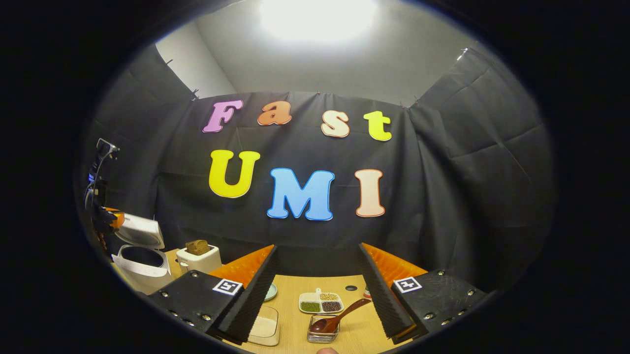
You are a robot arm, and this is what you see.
For the log: distance between pixel column 234, row 137 and the white toaster at pixel column 198, row 260? Reply in plain English.
approx 79.8 cm
For the log: distance between the wooden table at pixel column 295, row 290 and pixel column 362, row 141? Reply in plain English.
approx 96.2 cm
For the log: distance between pixel column 281, row 172 and pixel column 238, row 109? Reply in plain English.
approx 63.8 cm
For the log: distance between pixel column 333, row 113 and pixel column 200, row 147? Reply in plain English.
approx 92.2 cm
Estimate the distance between the camera and the white toaster at pixel column 198, row 260. Reply in plain English.
About 37.4 cm.
Of the two, pixel column 238, row 109 and the wooden table at pixel column 295, row 290, which one is farther back? Reply in plain English.
Pixel column 238, row 109 is farther.
41 cm: is pixel column 200, row 147 farther than that from the camera?
yes
Find the depth of pixel column 374, row 177. Reply in plain English.
Its depth is about 83.8 cm.
